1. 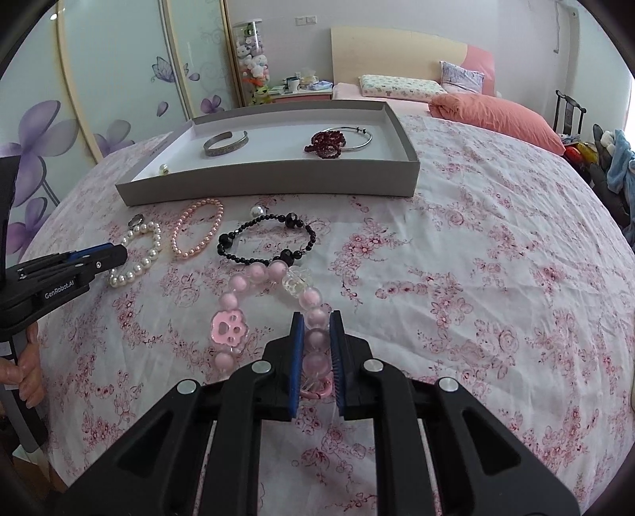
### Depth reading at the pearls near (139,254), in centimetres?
17.9 cm

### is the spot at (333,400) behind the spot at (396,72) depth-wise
no

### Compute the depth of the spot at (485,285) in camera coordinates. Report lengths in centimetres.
13.4 cm

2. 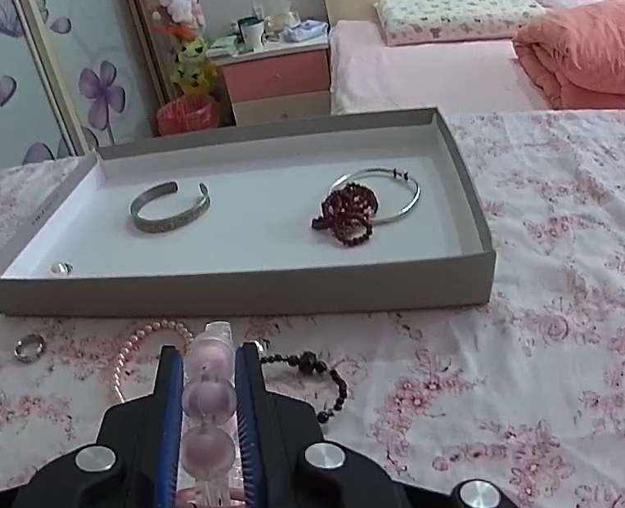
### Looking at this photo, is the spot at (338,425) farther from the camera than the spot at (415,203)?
no

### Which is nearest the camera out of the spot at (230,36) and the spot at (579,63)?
the spot at (579,63)

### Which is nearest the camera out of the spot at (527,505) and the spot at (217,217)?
the spot at (527,505)

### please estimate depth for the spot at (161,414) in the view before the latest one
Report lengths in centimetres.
4.7 cm

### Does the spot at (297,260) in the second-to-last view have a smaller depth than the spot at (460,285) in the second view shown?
yes

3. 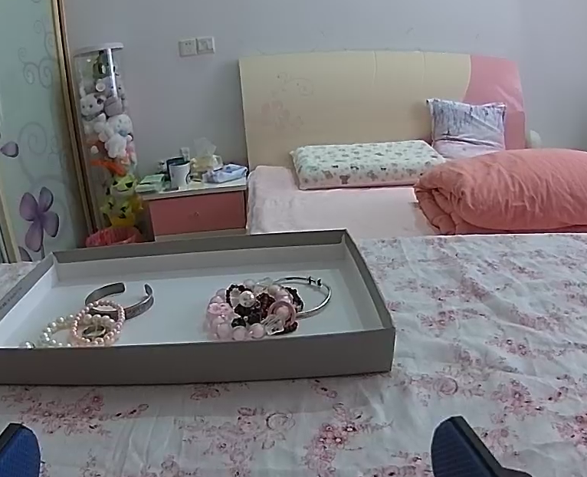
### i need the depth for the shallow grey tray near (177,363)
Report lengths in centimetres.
29.6 cm

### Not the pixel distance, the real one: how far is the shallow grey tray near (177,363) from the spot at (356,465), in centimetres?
13.5 cm

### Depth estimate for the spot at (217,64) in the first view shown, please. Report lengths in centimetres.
138.3 cm

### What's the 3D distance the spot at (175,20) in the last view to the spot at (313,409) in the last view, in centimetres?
228.3 cm

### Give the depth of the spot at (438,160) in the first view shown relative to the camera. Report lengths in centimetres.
24.1 cm

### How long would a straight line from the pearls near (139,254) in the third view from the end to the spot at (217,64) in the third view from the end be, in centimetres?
206.0 cm

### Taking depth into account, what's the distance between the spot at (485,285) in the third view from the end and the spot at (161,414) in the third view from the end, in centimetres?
18.0 cm

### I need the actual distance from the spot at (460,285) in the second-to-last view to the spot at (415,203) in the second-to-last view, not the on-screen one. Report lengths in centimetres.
10.8 cm

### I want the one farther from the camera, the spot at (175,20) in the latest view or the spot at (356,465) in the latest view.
the spot at (175,20) in the latest view

